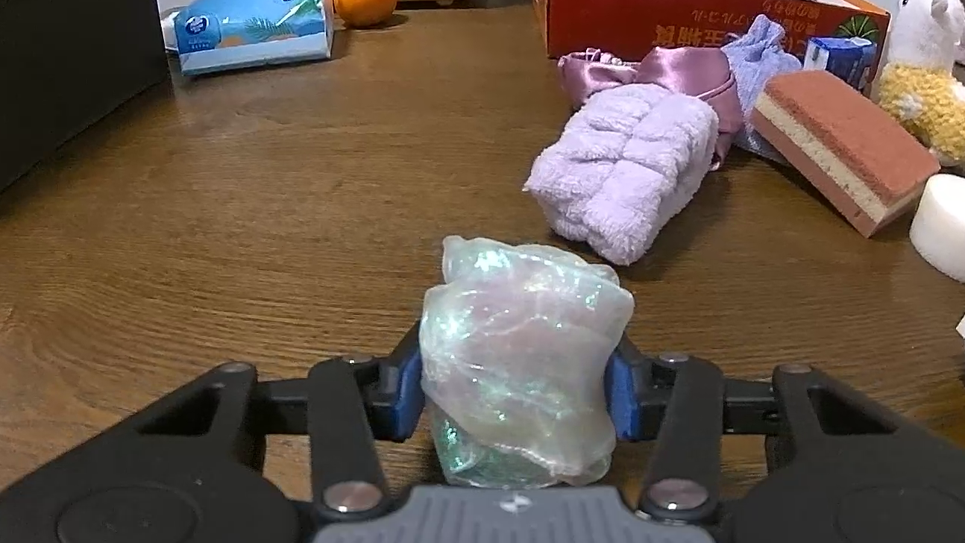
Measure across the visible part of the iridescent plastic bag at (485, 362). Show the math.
Real size ≈ 3.9 cm
Endpoints: (422, 354), (603, 379)
Size in the image = sqrt((603 - 422)^2 + (379 - 354)^2) = 183 px
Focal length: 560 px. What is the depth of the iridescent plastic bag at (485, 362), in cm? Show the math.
Distance from the camera = focal length * real size / size in the image = 560 * 3.9 / 183 = 11.9 cm
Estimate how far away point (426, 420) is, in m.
0.155
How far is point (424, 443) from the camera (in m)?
0.149
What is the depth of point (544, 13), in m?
0.430
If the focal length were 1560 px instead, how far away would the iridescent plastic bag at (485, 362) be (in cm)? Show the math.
Distance from the camera = focal length * real size / size in the image = 1560 * 3.9 / 183 = 33.2 cm
